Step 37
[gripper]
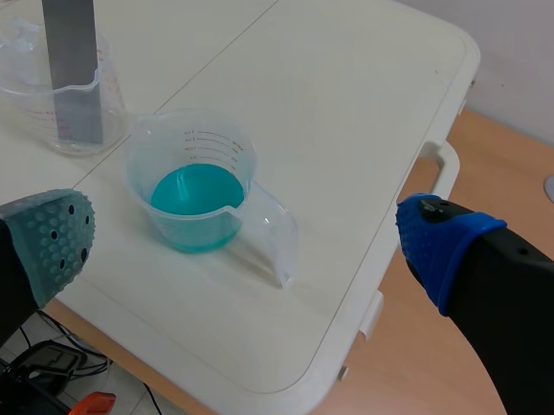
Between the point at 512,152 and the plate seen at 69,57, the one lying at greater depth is the point at 512,152.
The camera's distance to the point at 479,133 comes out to 71.9 cm.
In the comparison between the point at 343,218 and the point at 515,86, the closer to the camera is the point at 343,218.
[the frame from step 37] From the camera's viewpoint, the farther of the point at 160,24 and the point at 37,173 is the point at 160,24.
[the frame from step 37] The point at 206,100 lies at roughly 39.9 cm from the camera.
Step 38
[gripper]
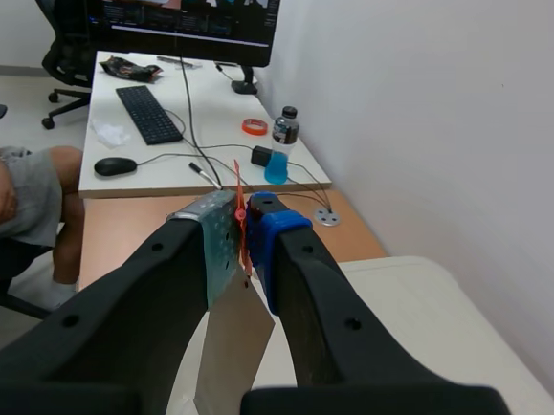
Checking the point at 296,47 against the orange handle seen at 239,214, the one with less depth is the orange handle seen at 239,214.
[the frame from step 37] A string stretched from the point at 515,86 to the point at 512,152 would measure 12.3 cm.
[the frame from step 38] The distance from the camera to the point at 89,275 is 73.4 cm.
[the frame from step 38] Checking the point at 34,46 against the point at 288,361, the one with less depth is the point at 288,361.
